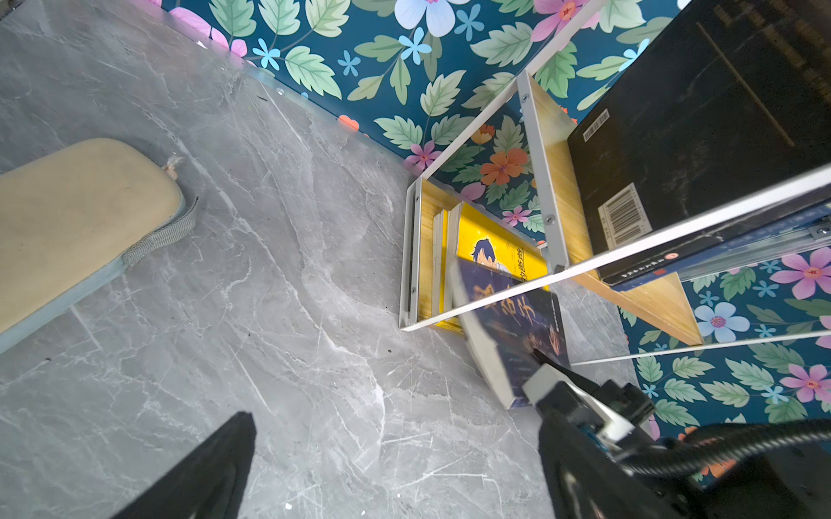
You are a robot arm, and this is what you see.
the yellow book at 490,242 fingertip range	13.0 inches
